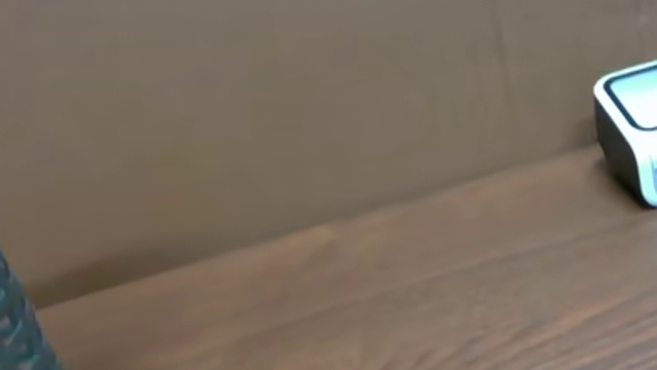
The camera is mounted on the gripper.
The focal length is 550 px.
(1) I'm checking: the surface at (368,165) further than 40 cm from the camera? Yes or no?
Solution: yes
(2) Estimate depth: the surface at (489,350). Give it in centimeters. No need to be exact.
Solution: roughly 37 cm
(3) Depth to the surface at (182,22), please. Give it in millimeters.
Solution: roughly 561 mm
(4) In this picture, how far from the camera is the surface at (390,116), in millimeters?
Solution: roughly 597 mm
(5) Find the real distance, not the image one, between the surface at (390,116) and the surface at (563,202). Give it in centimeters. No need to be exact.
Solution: roughly 20 cm
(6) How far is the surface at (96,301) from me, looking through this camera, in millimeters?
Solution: roughly 653 mm
